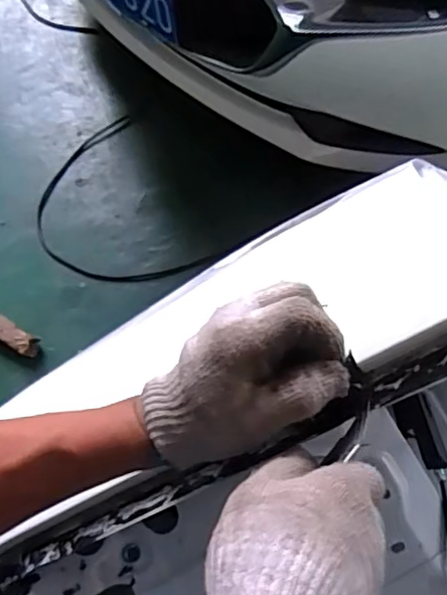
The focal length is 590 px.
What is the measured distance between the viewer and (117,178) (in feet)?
5.807

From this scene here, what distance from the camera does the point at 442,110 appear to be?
4.287ft

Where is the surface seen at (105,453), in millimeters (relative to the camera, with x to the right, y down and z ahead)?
(-70, 94, 353)

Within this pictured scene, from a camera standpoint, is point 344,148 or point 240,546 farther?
point 344,148

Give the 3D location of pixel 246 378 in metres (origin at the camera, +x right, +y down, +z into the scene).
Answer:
(0.013, 0.046, 0.332)

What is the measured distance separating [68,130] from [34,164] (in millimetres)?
157

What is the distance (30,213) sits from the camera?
68.68 inches

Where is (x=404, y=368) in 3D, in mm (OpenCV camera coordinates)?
(111, 44, 352)

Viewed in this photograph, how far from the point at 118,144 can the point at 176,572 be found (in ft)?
5.027

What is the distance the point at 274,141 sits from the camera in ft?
4.962

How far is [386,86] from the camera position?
4.137ft

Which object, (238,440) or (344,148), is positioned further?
(344,148)

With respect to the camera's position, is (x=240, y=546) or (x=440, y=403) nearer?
(x=240, y=546)

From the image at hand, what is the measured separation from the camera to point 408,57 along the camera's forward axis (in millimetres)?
1186

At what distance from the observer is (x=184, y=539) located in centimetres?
47.4

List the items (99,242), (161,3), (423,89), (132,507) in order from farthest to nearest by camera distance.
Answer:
(99,242) > (161,3) > (423,89) > (132,507)

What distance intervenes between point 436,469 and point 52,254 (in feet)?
4.464

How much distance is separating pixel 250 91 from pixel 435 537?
1194 millimetres

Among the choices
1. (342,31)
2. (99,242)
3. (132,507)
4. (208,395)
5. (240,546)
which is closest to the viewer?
(240,546)

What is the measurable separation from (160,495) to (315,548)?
0.615 feet

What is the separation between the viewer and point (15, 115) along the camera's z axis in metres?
1.957

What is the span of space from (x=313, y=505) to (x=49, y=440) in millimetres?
161

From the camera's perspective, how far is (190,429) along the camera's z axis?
1.129 ft
